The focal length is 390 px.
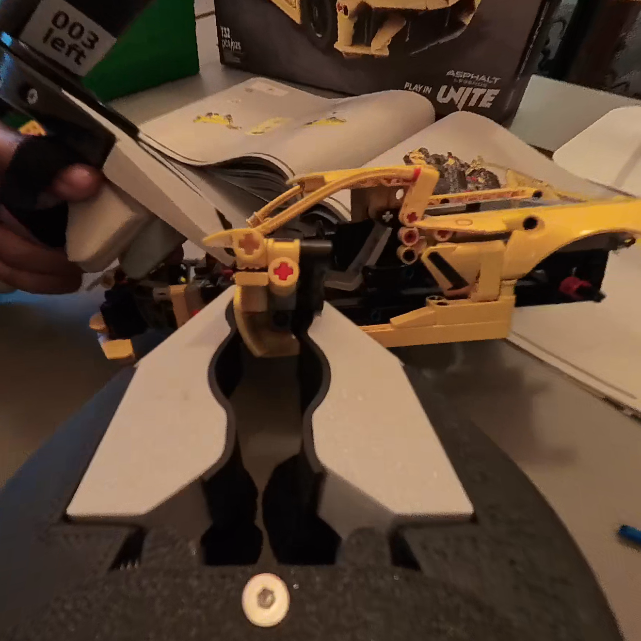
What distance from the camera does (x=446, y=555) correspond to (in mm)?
60

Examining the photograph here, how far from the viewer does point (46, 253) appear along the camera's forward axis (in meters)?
0.182

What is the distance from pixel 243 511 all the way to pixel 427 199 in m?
0.157

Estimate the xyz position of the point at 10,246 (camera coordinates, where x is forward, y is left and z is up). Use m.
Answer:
(0.176, 0.154, 0.037)

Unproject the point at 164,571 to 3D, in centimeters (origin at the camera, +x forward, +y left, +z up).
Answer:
(4.9, 2.1, -3.4)

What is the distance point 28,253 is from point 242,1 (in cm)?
46.8

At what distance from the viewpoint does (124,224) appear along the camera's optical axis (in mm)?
155

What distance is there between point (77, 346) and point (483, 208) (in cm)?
25.0

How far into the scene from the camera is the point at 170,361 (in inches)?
3.64

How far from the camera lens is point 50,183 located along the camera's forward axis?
0.492ft

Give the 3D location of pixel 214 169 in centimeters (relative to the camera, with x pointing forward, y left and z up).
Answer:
(35.7, 10.3, 13.9)

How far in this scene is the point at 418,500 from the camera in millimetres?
67

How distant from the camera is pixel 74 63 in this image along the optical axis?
0.205 m

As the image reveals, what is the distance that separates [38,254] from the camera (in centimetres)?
18.0

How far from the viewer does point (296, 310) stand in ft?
0.365
